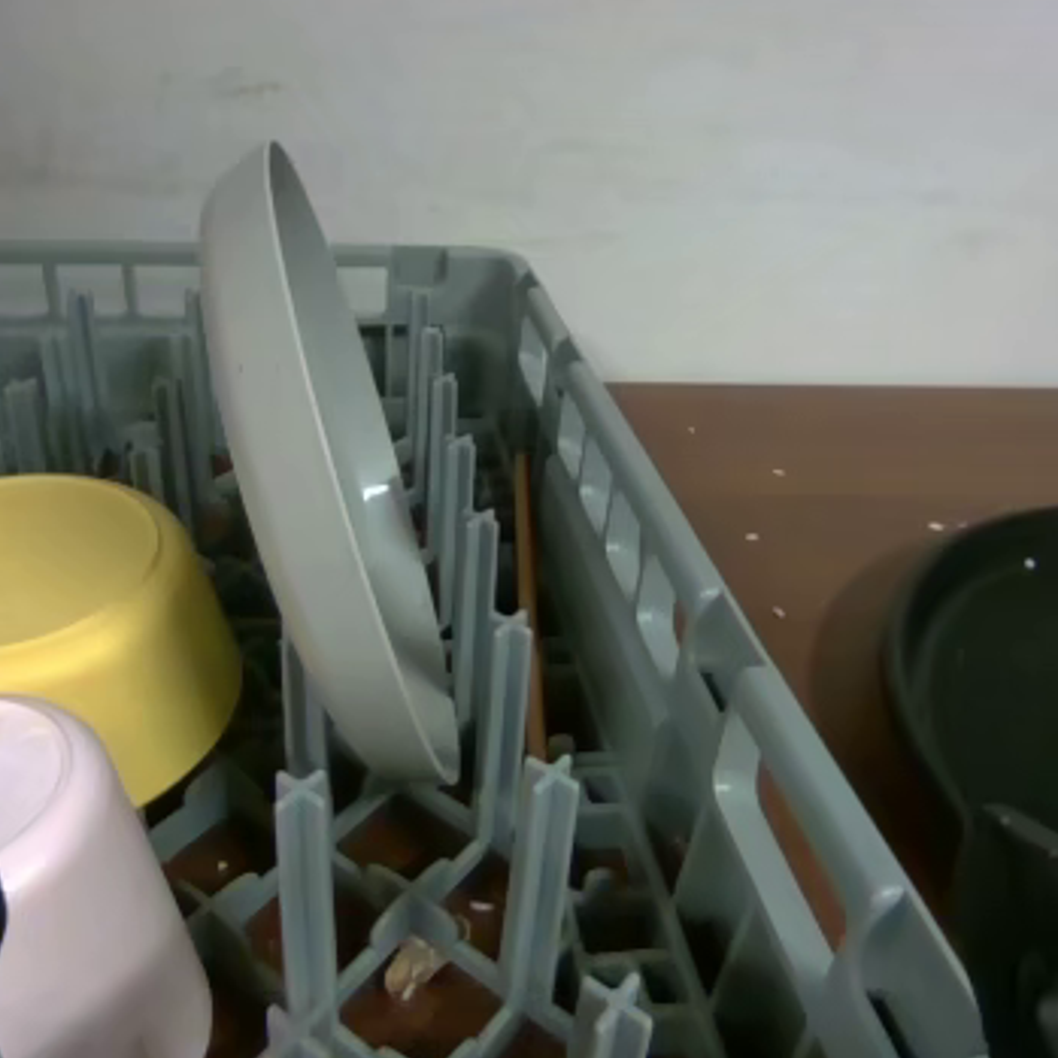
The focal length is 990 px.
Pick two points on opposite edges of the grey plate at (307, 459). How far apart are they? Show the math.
Actual size ≈ 14.4 cm
Opposite edges: (229, 172), (407, 777)
Size in the image = √((407 − 229)² + (777 − 172)²) = 631 px
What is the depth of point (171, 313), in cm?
52.3
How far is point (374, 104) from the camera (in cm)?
54.8
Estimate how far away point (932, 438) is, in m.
0.595
